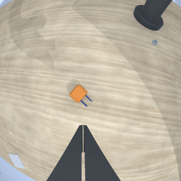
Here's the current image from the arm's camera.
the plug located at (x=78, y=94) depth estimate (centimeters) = 16.5
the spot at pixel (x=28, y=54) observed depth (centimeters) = 19.6
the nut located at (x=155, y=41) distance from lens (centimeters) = 17.4
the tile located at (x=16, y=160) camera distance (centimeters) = 18.0
